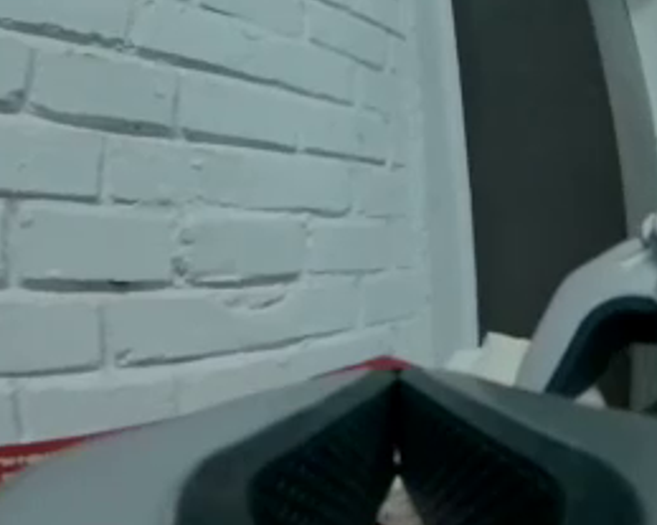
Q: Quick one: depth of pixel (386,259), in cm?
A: 44.6 cm
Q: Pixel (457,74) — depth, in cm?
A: 47.0 cm
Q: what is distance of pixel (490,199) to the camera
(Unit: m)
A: 0.454 m
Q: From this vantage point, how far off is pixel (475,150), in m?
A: 0.465 m
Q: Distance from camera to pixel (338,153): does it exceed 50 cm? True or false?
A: false
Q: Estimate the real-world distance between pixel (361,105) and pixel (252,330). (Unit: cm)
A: 27.5 cm
